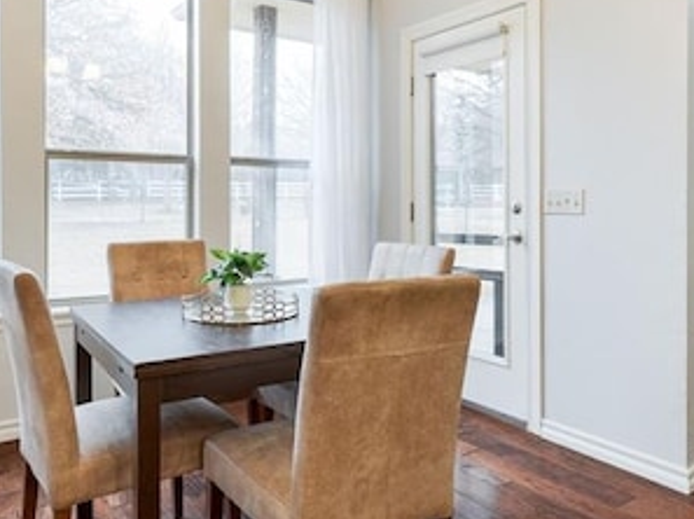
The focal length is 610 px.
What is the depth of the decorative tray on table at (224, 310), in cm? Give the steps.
Opposite edges: (183, 312), (298, 302)
True size: about 38.6 cm
Size in the image = sqrt((298 - 183)^2 + (312 - 302)^2) = 115 px
Depth = focal length * true size / size in the image = 610 * 38.6 / 115 = 204.7 cm
